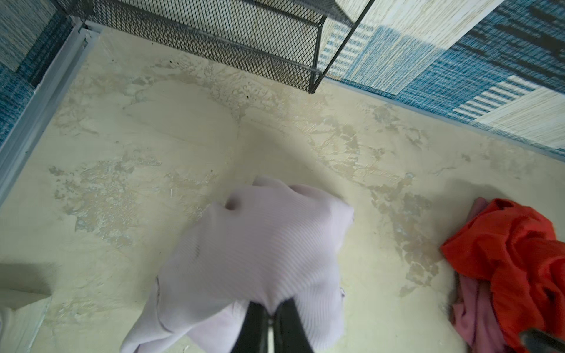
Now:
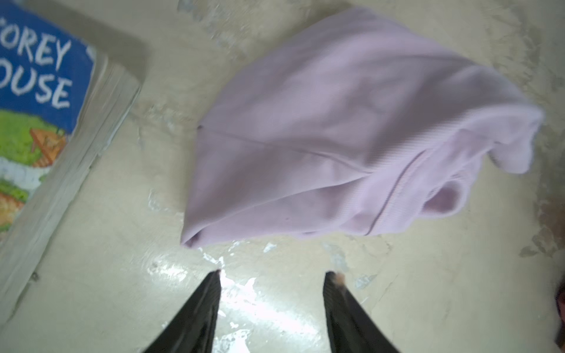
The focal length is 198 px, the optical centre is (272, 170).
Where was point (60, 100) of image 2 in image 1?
out of view
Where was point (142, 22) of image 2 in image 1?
[49, 250]
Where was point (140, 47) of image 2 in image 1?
[49, 268]
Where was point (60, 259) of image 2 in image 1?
out of view
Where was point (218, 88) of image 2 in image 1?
[112, 272]
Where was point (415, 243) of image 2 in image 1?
hidden
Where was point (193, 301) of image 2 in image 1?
on the gripper
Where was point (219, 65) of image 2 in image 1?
[110, 255]
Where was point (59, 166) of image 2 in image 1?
out of view
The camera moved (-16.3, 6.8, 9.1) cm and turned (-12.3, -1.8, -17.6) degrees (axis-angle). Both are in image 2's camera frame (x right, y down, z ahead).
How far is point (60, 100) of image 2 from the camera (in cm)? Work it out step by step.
Match in image 1: out of view, so can't triangulate
Depth: about 12.1 cm
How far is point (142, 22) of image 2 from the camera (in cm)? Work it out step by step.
Match in image 1: (49, 250)
Lens distortion: small, but non-square pixels can throw off triangulation
Depth: about 16.3 cm
